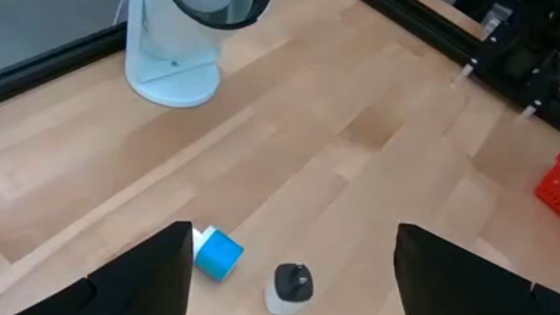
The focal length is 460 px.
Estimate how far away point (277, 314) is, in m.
0.376
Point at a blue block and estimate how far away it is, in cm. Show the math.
Location: (218, 254)
Edges: (199, 266), (224, 234)
Span in pixels = √((224 - 199)² + (266 - 234)²) = 41 px
True span ≈ 3.2 cm
Depth = focal length · true span / span in pixels = 460 · 3.2 / 41 = 35.9 cm
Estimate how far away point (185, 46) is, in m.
0.437
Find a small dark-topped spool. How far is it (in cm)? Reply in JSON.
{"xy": [289, 285], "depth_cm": 35.3}
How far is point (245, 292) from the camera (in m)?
0.381
